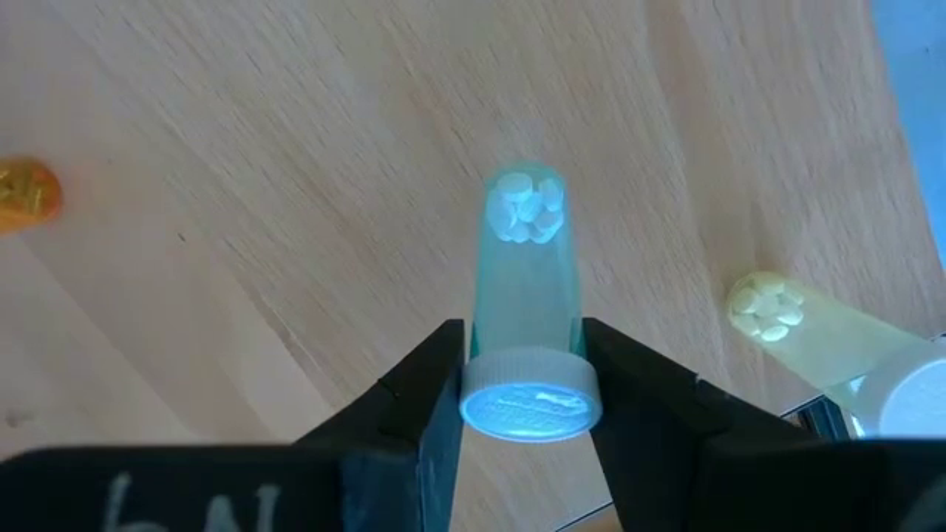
Operator: Subtracting the camera distance of the orange bottle at (31,191) from that of the white cap at (529,399), is the result positive or negative?
Robot: Negative
Operator: Trimming the picture from its right side, which would disappear sooner: the white cap at (529,399) or the orange bottle at (31,191)?
Robot: The white cap
Operator: If this photo were converted to a disparity image with closer points shown lighter, which would be darker, the orange bottle at (31,191) or the white cap at (529,399)?
Robot: The orange bottle
Operator: Which way, left or right in the camera view, would the white cap at (529,399) need to slide to close the horizontal gap with the orange bottle at (31,191)?
Robot: Left
